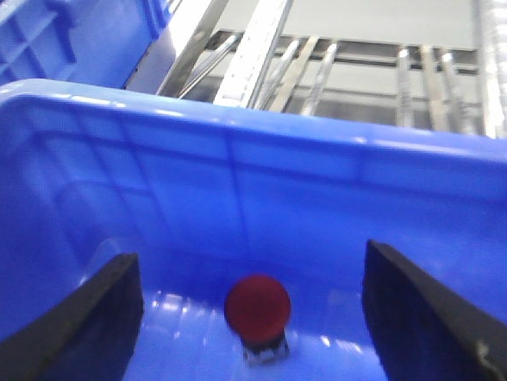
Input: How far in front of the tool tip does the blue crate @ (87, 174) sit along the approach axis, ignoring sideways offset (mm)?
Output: That'd be 171 mm.
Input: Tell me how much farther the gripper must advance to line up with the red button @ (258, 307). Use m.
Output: Around 0.10 m to go.
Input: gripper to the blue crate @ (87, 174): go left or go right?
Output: From what I can see, left.
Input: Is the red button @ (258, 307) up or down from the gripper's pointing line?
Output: For pointing at the red button @ (258, 307), the required vertical shift in the gripper frame is down.
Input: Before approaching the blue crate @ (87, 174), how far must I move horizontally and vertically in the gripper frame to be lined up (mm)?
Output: Move the gripper 108 mm left and 36 mm down.
